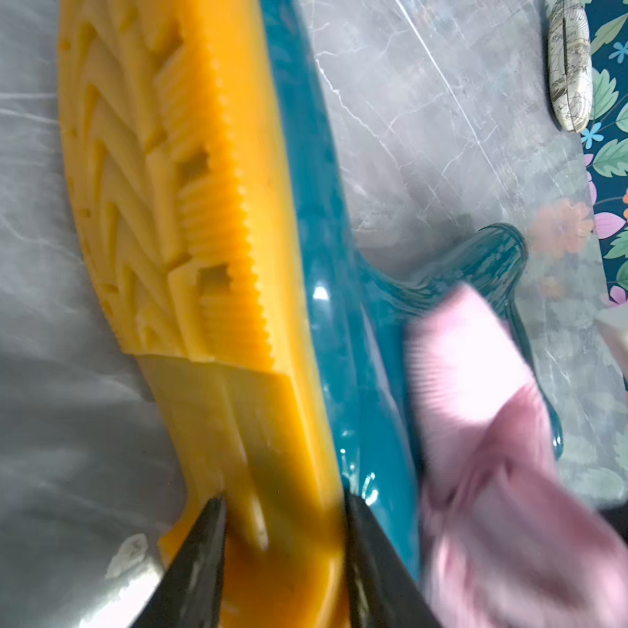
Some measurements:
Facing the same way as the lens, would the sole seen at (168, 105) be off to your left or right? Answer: Left.
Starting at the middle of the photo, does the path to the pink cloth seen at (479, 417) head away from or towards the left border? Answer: Away from.
